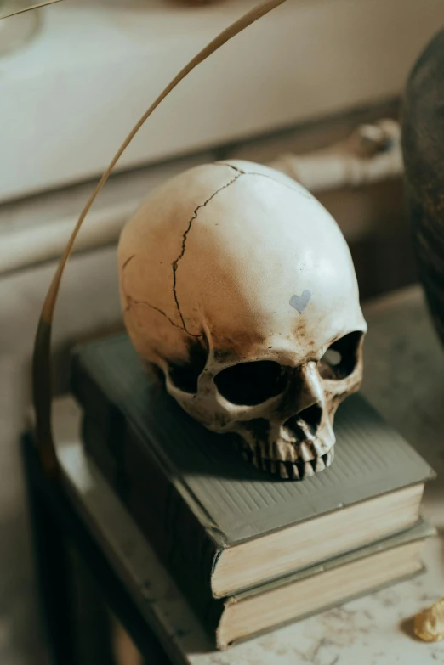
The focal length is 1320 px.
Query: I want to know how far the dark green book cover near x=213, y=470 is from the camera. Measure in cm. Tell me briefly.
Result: Around 82.0 centimetres.
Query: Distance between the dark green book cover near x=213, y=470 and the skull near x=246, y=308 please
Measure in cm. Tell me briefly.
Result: That's roughly 12.0 centimetres.
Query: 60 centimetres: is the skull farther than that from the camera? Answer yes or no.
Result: Yes
